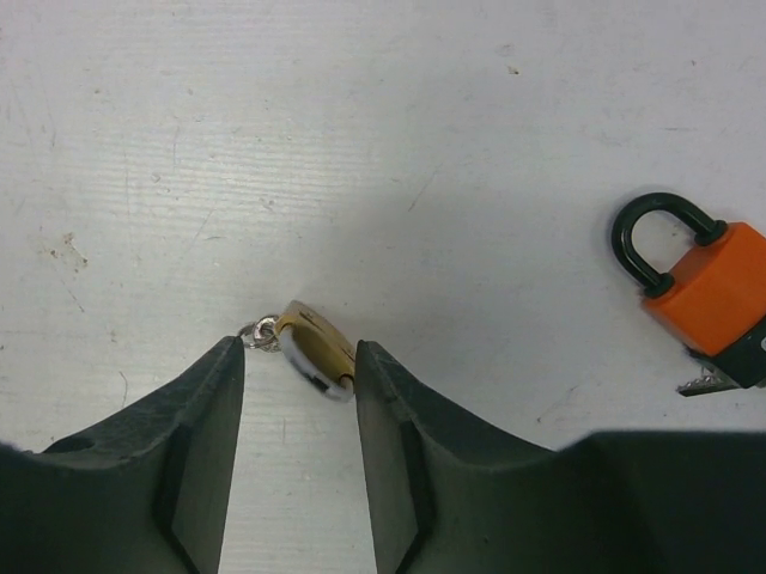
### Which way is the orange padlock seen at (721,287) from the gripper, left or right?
right

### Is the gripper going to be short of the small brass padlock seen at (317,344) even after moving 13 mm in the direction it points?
yes

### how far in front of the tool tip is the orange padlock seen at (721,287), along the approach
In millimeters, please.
31

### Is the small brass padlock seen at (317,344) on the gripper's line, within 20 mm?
no

